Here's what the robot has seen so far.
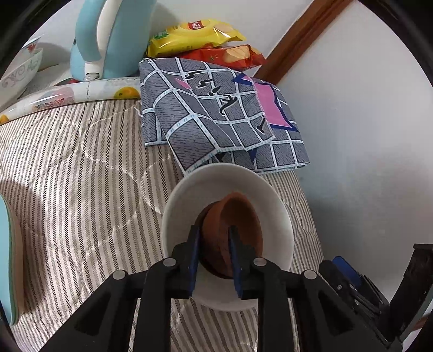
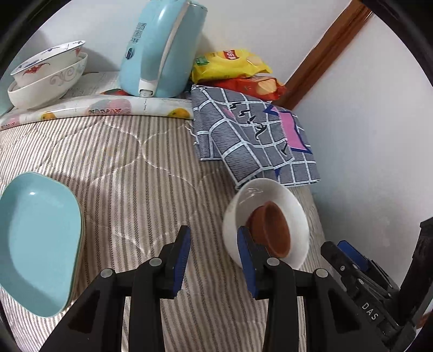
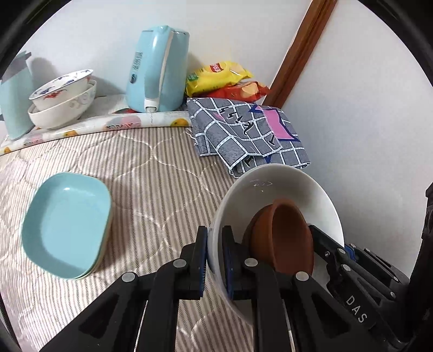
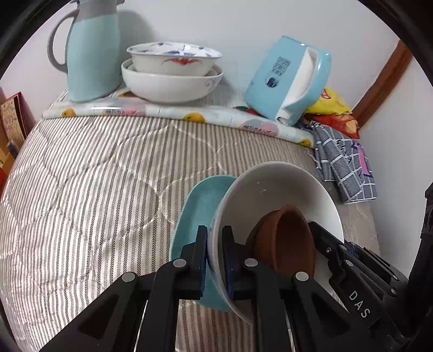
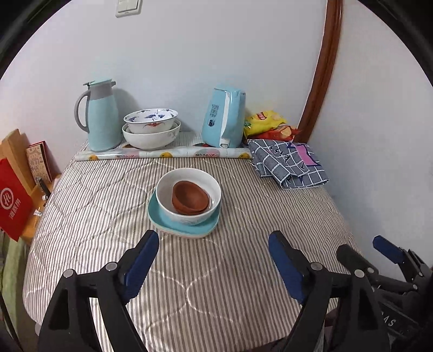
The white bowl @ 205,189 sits 13 in from the camera.
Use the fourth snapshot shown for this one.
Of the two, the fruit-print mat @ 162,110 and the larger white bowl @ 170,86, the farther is the fruit-print mat.
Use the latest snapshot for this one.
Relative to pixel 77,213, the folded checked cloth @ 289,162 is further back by 8 in.
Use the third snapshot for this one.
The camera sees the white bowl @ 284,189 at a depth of 6 in.
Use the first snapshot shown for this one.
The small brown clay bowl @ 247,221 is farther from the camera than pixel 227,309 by 2 in.
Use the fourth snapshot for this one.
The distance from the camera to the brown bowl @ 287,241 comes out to 5 in.
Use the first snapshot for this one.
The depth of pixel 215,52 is 8 in.
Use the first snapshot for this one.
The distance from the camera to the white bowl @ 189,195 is 5 in.
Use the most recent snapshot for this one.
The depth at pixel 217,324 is 8 in.
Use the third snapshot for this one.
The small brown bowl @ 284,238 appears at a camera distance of 5 in.
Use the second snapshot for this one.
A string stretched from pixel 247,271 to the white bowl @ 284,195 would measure 7 in.
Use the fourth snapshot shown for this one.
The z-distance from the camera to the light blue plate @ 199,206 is 7 in.
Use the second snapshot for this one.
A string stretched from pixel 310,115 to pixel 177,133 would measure 17 in.
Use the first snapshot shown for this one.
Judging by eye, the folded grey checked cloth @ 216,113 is 8 in from the camera.
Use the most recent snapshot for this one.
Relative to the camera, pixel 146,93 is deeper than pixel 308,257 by 8 in.
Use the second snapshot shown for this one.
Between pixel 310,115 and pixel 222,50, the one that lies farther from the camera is pixel 310,115.
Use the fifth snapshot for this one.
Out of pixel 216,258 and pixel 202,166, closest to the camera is pixel 216,258.
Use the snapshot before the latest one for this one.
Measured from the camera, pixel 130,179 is 8 in away.
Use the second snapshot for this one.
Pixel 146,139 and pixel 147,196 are 4 in apart.
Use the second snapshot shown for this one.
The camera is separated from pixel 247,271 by 3 in.
